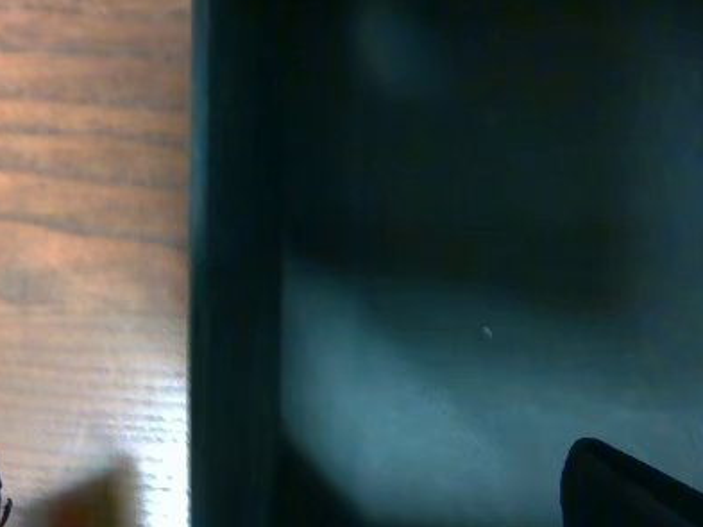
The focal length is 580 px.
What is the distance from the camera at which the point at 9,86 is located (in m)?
0.152

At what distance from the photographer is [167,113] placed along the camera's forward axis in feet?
0.500

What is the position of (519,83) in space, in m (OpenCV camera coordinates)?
(0.041, -0.045, 0.151)

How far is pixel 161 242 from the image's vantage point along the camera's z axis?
6.04 inches

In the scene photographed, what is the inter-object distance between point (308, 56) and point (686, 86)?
9.1 cm

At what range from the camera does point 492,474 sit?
0.505ft

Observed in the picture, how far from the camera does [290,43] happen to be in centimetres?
15.1

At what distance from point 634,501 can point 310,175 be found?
3.98 inches

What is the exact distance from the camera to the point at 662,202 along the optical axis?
0.151 m

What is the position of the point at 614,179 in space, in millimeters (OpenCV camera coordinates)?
(63, -20, 151)

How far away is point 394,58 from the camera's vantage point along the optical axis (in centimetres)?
15.1

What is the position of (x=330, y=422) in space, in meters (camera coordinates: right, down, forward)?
(-0.006, 0.042, 0.154)

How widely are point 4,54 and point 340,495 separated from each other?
6.05 inches

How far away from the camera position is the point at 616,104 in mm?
151

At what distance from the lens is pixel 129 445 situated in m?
0.155

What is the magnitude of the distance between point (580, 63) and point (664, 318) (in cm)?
6.6

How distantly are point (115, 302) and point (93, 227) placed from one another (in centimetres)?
2.2

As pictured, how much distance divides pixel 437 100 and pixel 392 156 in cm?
1.8
